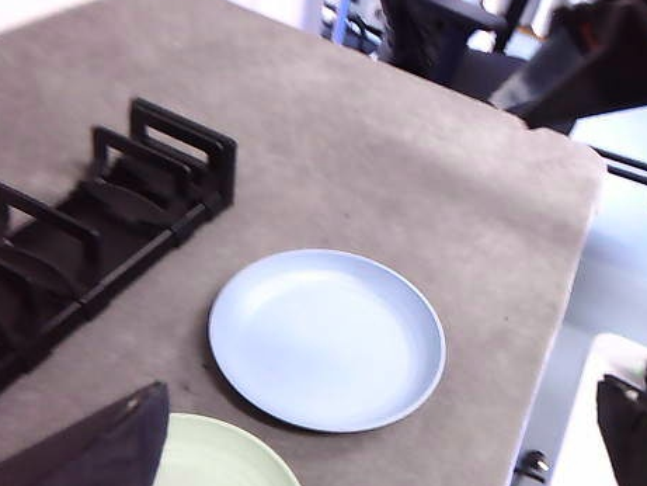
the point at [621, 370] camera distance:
57.7 centimeters
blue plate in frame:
Yes
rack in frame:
Yes
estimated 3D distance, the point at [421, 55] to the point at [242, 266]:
117.5 centimeters
